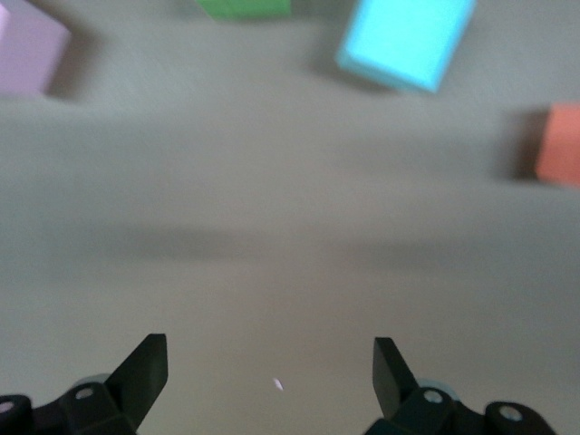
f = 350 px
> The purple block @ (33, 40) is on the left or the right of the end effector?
Left
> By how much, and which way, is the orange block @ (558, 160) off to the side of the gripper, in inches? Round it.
Right 9 inches
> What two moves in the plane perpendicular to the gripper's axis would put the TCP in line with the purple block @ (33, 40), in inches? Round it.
Left 7 inches and up 7 inches
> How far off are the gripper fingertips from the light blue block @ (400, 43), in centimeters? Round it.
20 centimeters
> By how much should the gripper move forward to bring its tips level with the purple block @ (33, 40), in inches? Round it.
4 inches
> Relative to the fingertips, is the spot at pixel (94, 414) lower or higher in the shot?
Lower
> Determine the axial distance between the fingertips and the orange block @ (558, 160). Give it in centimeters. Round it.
13 centimeters
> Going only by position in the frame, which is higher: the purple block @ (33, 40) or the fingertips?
The purple block @ (33, 40)
